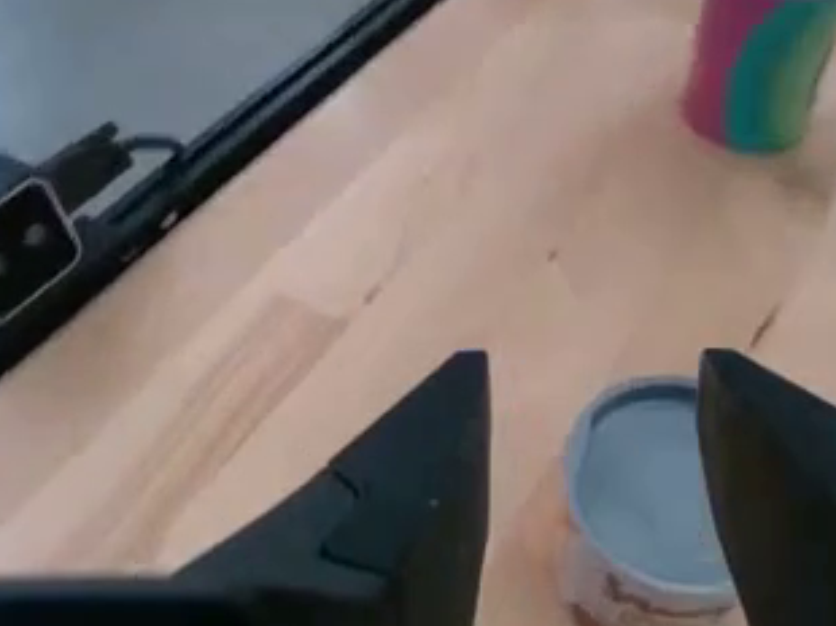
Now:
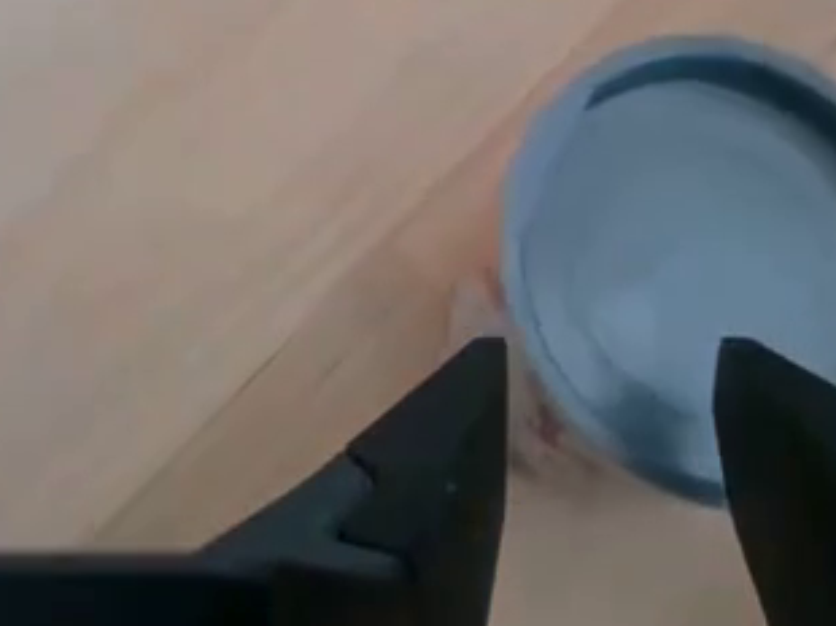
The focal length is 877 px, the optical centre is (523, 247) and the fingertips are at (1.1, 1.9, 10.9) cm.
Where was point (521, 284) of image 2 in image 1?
[583, 510]
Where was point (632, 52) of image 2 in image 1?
[614, 389]
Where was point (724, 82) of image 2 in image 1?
[672, 398]
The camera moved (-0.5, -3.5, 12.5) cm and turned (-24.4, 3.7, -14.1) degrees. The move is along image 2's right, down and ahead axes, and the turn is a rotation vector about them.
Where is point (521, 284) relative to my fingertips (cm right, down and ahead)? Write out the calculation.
Same point in image 1: (583, 510)
Lens distortion: small
With the camera's turn undone = (583, 510) rotated by (24.4, -3.7, 14.1) degrees = (507, 131)
Shift in y = 131 - 284 = -153 px
Pixels from centre = 131 - 247 = -116 px
Depth = (focal length × move down - pixels from centre × move ahead) / shift = (877 × (-3.5) - (-116) × 12.5) / (-153) = (-3069.5 - (-1450)) / (-153) = -1619.5 / (-153) = 10.6 cm
Right of the camera = (x - centre x) × depth / focal length = (521 - 523) × 10.6 / 877 = 0.0 cm
Down from the camera = (y - centre y) × depth / focal length = (284 - 247) × 10.6 / 877 = 0.4 cm
Offset = (right, down, depth) - fingertips = (0.0, 0.4, 10.6) - (1.1, 1.9, 10.9) = (-1.1, -1.5, -0.3) cm
If I closed now, would that point be between the fingertips? maybe
